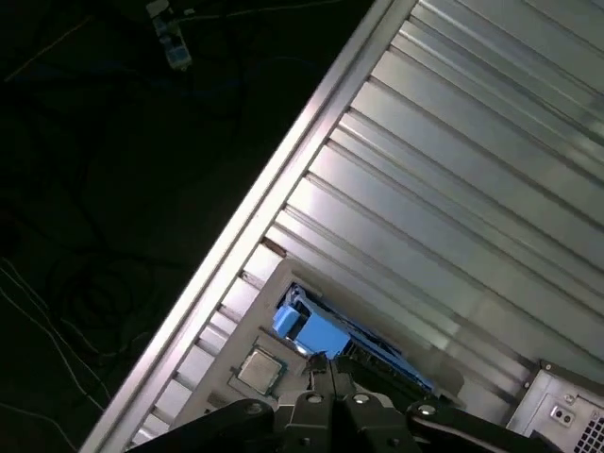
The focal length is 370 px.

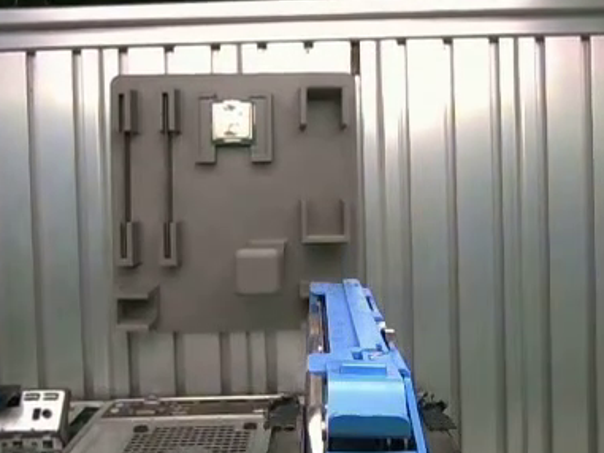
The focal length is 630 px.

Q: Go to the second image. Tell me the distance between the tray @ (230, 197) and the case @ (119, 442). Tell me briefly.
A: Straight-line distance, the tray @ (230, 197) to the case @ (119, 442): 8.1 in.
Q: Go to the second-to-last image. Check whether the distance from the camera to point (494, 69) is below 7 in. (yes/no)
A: no
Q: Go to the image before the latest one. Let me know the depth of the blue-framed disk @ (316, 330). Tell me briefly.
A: Looking through the camera, the blue-framed disk @ (316, 330) is about 8.4 in away.
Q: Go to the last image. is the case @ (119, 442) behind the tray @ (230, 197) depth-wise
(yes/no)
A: no
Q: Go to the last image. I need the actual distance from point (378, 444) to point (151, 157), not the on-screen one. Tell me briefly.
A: Point (151, 157) lies at a distance from point (378, 444) of about 16.9 in.
